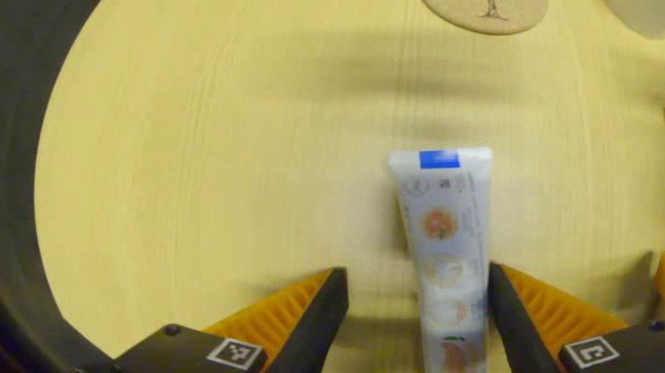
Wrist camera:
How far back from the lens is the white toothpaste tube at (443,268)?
Looks like 12.6 centimetres.

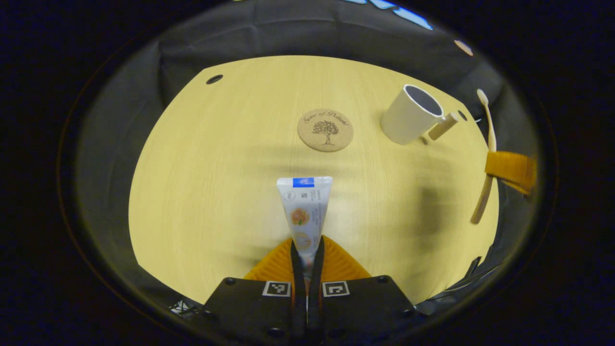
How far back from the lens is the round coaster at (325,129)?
Looks like 28.3 centimetres.

